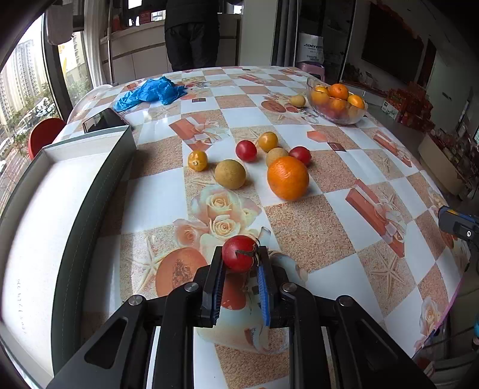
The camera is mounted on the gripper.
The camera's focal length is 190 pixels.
A grasp on the small orange fruit seen at [288, 179] requires a jaw opening of about 0.03 m.
The distance from the camera to the tan round fruit seen at [230, 173] is 0.15 m.
A gripper closing on the red tomato seen at [247, 151] needs an opening of about 0.02 m.
